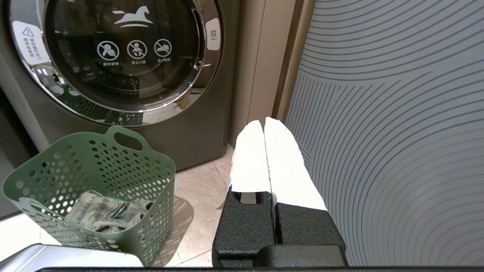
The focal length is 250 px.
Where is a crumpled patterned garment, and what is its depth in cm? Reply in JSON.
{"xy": [102, 215], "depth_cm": 81.4}
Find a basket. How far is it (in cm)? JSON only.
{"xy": [94, 181], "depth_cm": 88.2}
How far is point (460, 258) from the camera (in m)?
0.38
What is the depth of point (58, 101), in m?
0.69
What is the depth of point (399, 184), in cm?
44.1
